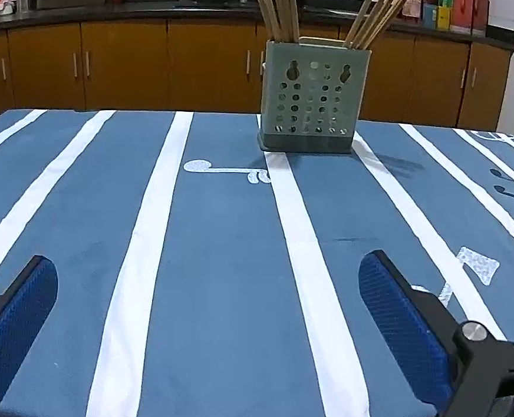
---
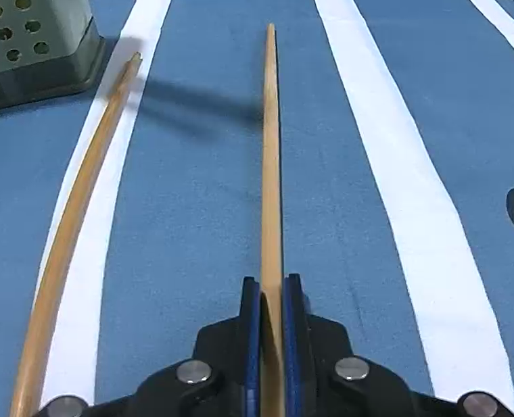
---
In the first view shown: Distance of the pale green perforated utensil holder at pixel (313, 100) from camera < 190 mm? nope
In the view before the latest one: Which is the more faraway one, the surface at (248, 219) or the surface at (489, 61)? surface at (489, 61)
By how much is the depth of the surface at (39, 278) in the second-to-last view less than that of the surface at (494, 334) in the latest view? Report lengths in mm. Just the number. 20
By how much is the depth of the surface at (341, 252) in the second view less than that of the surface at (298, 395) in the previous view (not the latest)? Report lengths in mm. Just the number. 51
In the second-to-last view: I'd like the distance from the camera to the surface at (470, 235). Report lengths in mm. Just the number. 339
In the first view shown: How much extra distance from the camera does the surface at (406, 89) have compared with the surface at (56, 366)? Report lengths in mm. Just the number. 1483
